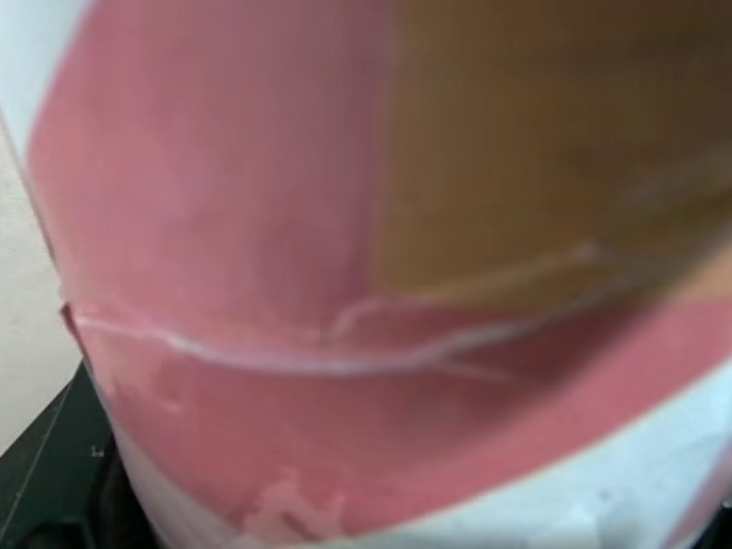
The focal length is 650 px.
Prompt: Which of the surface at (515, 459) and the surface at (9, 337) is at the front, depth-wise?
Response: The surface at (515, 459).

Prompt: The surface at (615, 399) — depth (centimetres)?
Response: 6.9cm.

Prompt: What's the range from the camera to the surface at (40, 439) (centimetres)?
Response: 6.7cm.

Prompt: Tell me the distance from the camera to the surface at (515, 437). Give it in centimetres.
Response: 7.0cm.

Prompt: Say whether the surface at (140, 518) sits closer to the lens than the surface at (597, 347) does.
Response: Yes.

